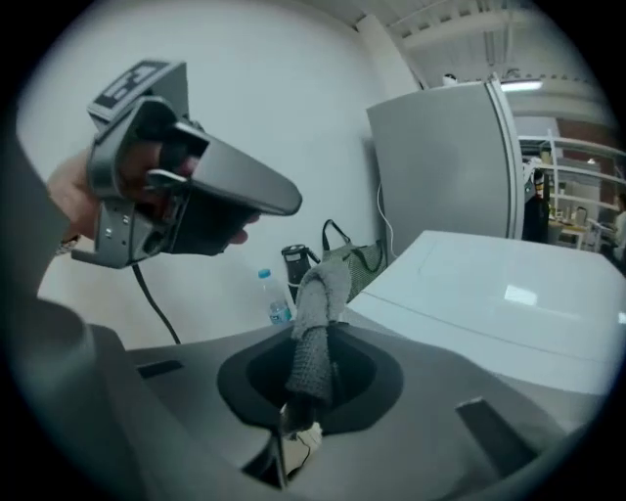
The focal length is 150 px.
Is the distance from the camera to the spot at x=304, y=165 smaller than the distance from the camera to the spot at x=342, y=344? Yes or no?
no
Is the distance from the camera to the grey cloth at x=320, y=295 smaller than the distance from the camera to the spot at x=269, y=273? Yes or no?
yes
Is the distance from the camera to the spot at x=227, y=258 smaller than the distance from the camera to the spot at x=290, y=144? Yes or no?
yes
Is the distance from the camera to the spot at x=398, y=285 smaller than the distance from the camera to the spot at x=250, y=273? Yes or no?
yes
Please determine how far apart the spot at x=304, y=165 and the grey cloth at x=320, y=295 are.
50.8 cm
